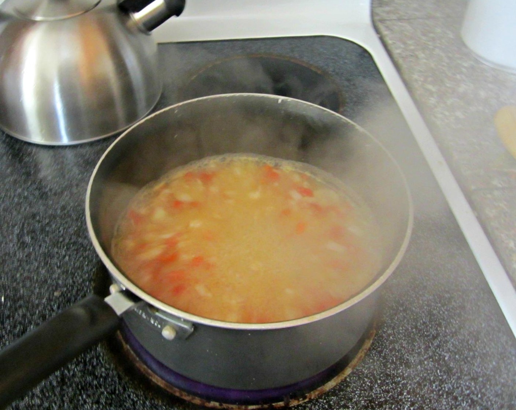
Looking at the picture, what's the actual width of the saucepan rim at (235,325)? 20.0 cm
